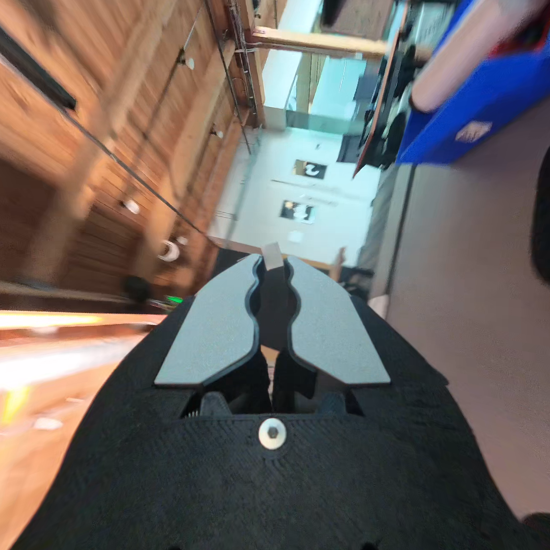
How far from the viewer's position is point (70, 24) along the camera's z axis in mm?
1980

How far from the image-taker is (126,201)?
3.001 metres

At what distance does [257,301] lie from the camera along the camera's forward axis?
0.342ft

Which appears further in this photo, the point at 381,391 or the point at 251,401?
the point at 251,401

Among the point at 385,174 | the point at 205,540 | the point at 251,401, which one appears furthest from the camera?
the point at 385,174

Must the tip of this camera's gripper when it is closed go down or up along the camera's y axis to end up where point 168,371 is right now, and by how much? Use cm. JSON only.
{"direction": "down", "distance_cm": 3.7}

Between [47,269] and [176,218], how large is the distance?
2255 mm

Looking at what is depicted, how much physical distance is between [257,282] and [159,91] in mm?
4116

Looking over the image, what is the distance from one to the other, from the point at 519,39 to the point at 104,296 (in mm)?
3493

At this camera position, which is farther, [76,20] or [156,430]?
[76,20]

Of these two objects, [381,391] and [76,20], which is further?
[76,20]

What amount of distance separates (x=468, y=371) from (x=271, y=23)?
713.3 centimetres

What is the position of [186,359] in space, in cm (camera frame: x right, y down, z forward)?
(-2.7, 2.5, 6.9)

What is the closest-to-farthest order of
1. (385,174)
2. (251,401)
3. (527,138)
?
(251,401), (527,138), (385,174)

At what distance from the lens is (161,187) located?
3.506m

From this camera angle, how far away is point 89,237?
2642mm

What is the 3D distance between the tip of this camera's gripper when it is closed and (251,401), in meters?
0.145

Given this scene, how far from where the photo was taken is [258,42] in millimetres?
3927

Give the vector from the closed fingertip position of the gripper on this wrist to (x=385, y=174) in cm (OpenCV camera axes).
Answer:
(220.5, -198.9, 446.2)

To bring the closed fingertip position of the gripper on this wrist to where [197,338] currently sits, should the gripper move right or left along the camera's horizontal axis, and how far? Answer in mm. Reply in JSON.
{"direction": "left", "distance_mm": 25}

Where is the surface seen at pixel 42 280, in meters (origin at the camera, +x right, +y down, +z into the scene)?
(-2.071, 0.045, 2.056)

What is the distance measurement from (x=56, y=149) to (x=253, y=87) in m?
4.142

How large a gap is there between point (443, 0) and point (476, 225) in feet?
4.760

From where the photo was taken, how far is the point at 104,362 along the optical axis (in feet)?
7.312

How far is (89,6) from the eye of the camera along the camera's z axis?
2080mm

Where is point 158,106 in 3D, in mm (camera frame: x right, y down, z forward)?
(-1548, -2245, 3068)

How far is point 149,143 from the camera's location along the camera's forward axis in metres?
3.128
